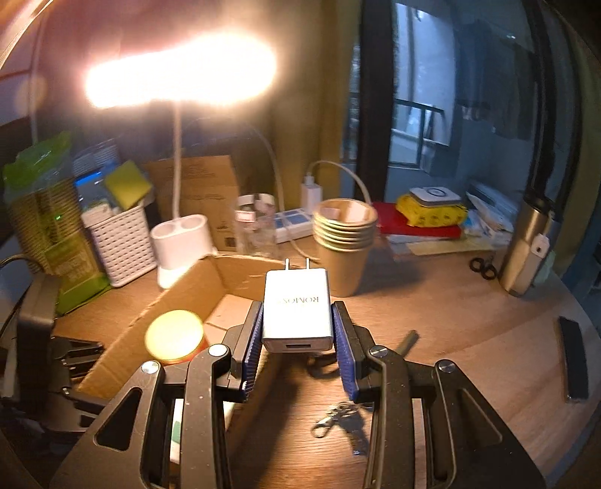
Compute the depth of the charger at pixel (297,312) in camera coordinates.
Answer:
109 mm or so.
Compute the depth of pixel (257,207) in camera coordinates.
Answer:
312 mm or so.
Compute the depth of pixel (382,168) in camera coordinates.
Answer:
523 mm or so.
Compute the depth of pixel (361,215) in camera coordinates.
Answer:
274 mm or so.
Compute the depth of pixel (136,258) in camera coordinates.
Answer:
307 mm or so.
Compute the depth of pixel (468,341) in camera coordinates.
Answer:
212 mm or so.
